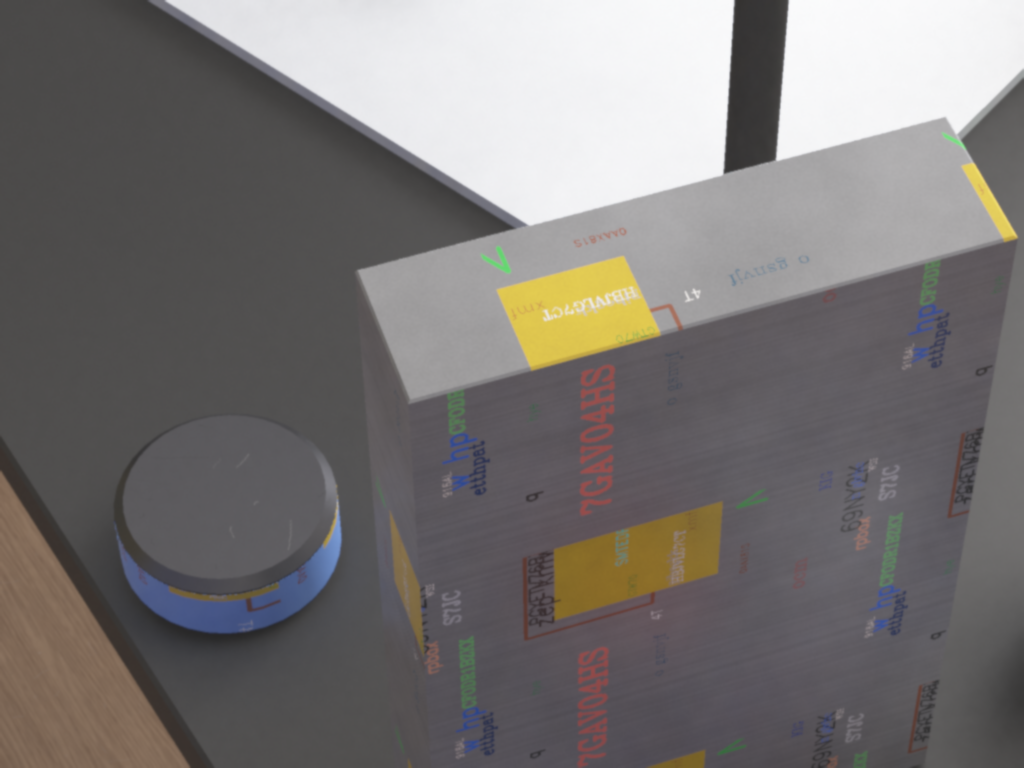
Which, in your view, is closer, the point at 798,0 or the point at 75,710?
the point at 798,0

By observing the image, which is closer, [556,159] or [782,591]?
[782,591]

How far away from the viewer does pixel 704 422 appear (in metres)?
0.918

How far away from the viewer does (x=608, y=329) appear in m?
0.879

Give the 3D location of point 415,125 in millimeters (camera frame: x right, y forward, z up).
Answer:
(-41, 1322, 111)

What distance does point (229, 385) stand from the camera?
1.244m

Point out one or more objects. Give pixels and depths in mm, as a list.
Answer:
- box (687, 466): 933 mm

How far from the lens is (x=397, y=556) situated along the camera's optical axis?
96.3 centimetres

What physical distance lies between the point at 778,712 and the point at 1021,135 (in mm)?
363

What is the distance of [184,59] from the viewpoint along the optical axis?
1.358 meters

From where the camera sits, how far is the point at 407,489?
90.7cm

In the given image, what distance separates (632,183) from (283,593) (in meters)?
0.258

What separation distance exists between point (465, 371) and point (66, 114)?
0.515 m

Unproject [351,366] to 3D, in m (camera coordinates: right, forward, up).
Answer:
(-0.065, 1.249, 0.007)

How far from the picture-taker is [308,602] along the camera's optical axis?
117.1 cm

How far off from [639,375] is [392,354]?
7.3 cm

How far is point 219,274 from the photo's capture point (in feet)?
4.201

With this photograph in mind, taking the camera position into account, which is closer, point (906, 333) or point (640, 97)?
point (906, 333)
